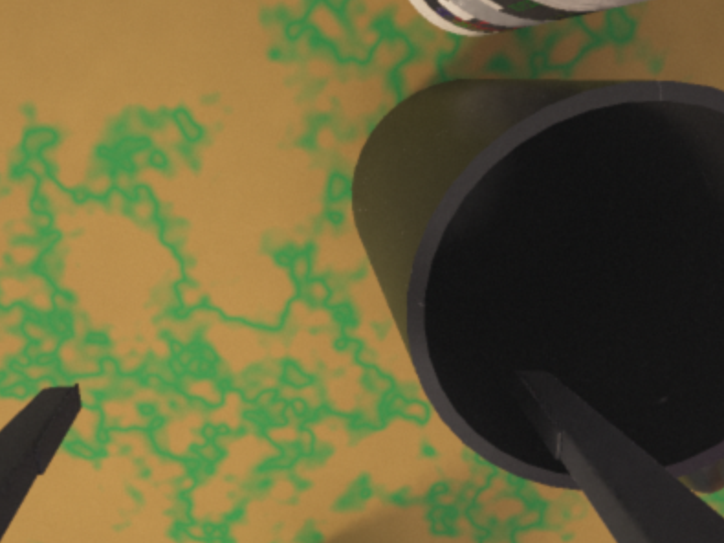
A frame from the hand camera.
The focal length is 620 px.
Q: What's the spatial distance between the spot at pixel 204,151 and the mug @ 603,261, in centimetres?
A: ~12.4 centimetres
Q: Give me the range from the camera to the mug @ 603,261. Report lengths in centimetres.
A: The camera is 18.4 centimetres from the mug @ 603,261.
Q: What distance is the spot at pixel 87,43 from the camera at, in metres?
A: The depth is 0.182 metres.
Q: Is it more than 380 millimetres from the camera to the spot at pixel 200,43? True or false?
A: false
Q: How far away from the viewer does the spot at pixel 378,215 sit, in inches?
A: Roughly 5.7 inches from the viewpoint.
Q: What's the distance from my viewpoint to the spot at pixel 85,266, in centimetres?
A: Looks like 20.4 centimetres.
